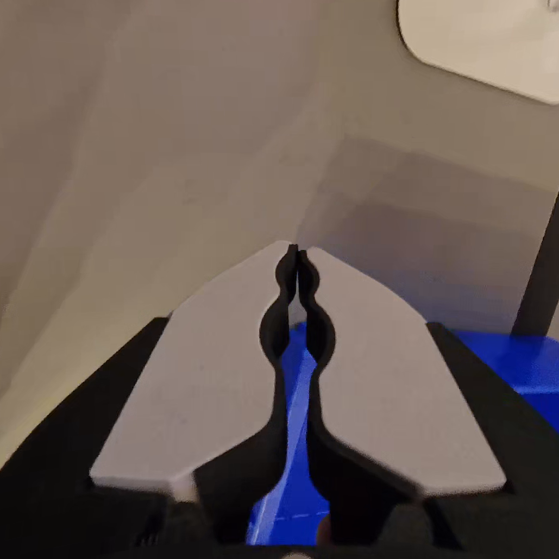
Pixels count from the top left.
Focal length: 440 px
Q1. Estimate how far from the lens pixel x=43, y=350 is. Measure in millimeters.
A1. 256 millimeters

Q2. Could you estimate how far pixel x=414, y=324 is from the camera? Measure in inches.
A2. 3.7 inches

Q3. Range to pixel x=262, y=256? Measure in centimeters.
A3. 12.0 centimeters

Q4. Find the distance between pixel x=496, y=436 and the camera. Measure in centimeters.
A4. 7.0 centimeters

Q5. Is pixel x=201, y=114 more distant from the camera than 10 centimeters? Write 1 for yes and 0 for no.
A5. 1

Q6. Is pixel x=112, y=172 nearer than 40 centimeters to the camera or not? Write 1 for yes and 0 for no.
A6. 1

